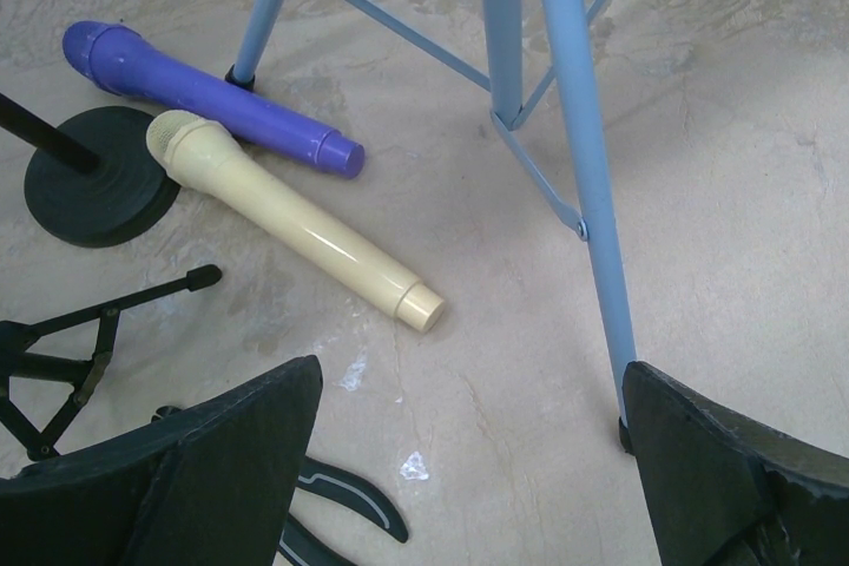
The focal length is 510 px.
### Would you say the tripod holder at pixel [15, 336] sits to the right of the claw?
No.

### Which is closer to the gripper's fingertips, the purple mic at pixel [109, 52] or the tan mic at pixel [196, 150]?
The tan mic.

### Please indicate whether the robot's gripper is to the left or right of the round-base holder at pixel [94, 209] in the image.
Right.

